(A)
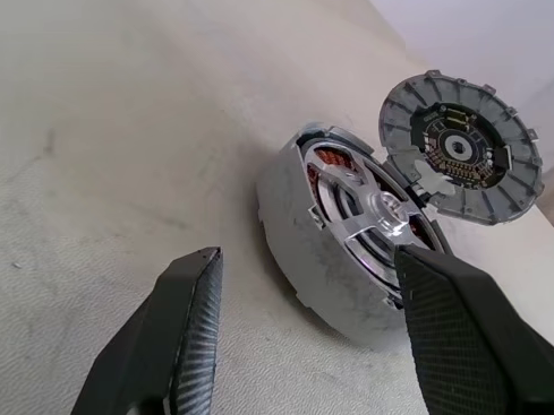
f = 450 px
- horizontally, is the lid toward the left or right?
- Right.
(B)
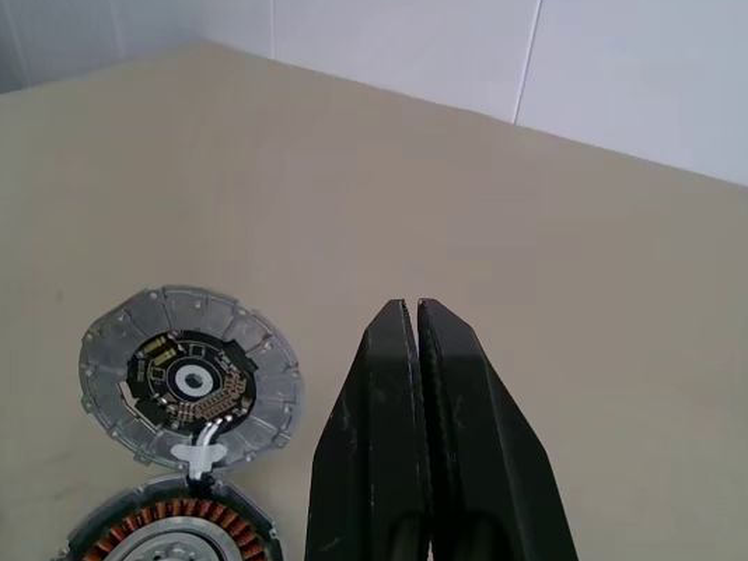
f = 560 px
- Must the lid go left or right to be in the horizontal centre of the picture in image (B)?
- Right.
